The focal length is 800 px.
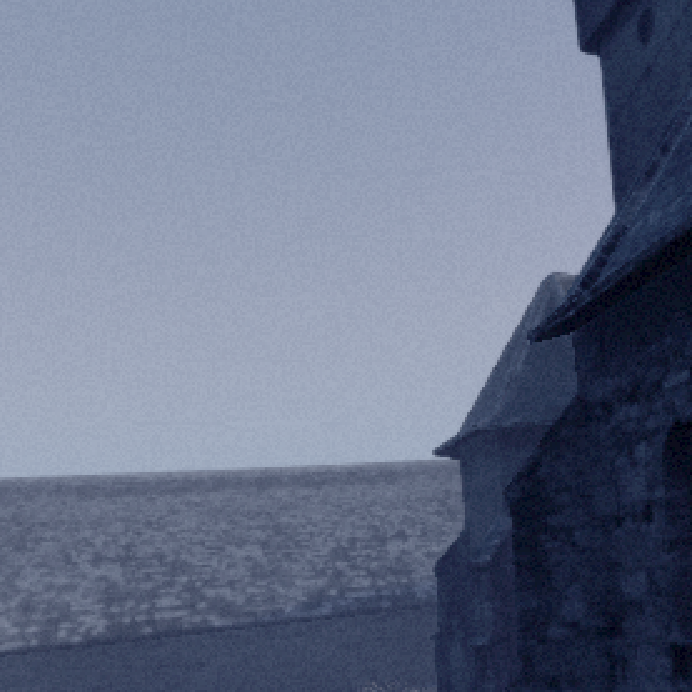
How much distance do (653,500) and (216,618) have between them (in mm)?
20824

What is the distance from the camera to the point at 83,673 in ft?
84.4

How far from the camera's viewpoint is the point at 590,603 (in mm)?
10152

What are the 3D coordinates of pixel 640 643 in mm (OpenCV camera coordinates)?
(3756, 3808, 9307)

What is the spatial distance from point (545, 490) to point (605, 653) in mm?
2390

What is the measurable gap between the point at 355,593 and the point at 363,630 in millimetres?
1419

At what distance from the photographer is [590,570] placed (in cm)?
1025

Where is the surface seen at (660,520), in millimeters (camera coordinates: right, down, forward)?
(3819, 2119, 9023)

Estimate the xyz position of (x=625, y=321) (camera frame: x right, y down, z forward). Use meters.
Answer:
(3.63, -0.30, 10.06)

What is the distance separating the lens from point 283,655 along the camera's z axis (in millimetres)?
26822

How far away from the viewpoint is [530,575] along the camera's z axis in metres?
10.6

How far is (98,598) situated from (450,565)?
13045mm

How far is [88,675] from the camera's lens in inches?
1012

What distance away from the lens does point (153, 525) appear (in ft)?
103

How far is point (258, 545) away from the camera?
3067 cm

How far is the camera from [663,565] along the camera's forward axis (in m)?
8.92

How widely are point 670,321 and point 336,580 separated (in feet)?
72.7

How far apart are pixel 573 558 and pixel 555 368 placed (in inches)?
380
